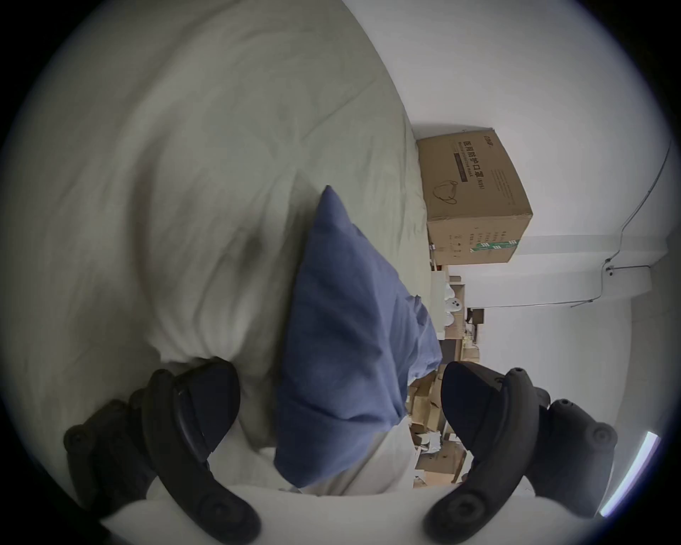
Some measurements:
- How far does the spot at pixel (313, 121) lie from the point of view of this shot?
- around 12.8 centimetres
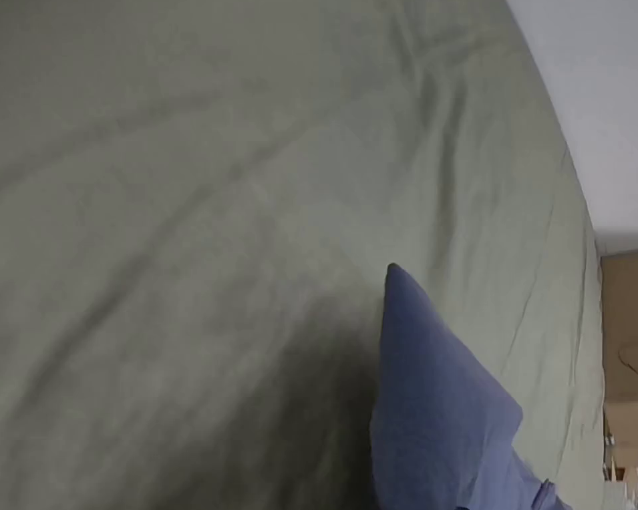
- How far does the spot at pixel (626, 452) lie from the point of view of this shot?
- around 80.7 centimetres
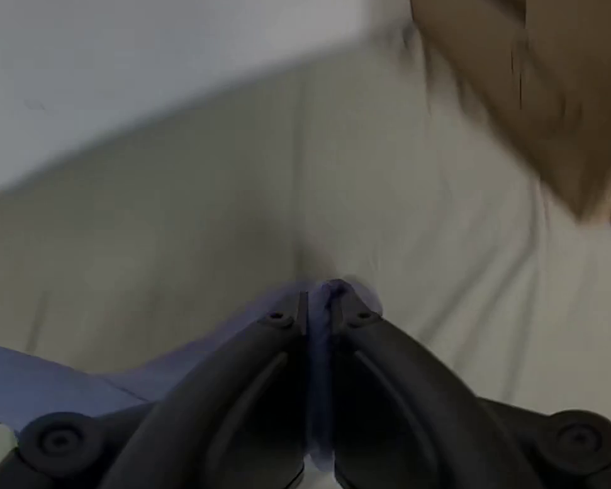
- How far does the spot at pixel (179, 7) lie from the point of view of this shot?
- around 56.8 centimetres
